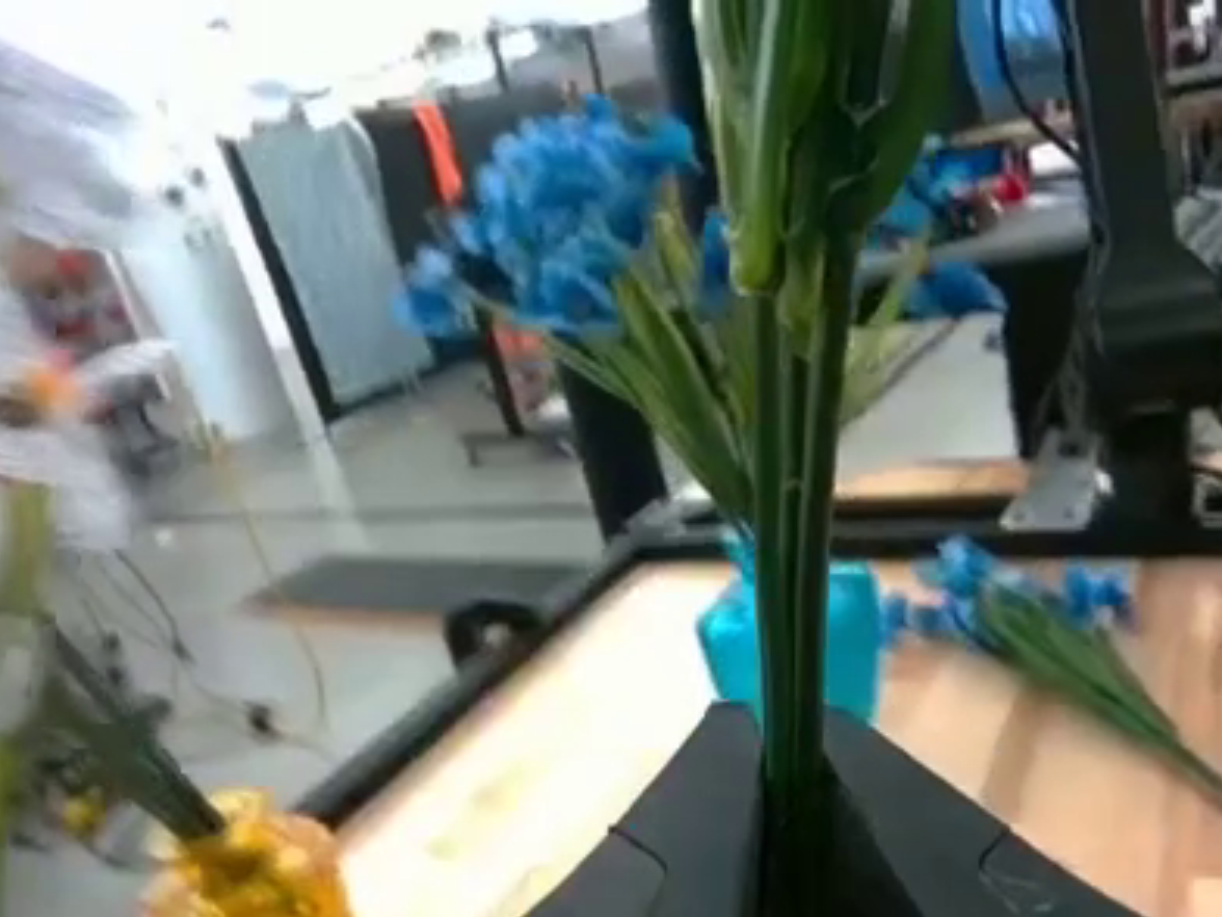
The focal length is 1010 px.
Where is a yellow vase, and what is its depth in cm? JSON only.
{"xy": [247, 893], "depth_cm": 36.9}
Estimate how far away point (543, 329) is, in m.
0.37
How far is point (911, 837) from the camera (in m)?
0.07
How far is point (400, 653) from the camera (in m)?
2.84
